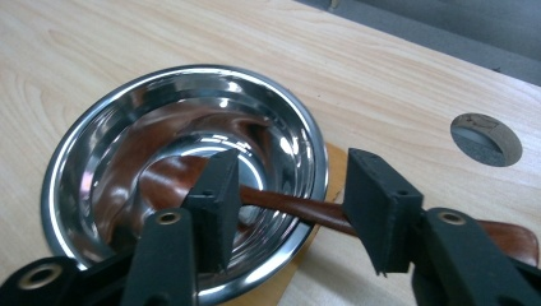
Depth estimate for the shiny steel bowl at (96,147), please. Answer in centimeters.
15 centimeters.
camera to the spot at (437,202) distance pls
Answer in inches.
7 inches.
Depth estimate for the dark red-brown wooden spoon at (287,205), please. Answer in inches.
5 inches.
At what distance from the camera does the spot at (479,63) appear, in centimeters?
115 centimeters.
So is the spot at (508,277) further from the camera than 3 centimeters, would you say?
Yep.
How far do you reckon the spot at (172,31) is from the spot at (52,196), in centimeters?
21 centimeters.
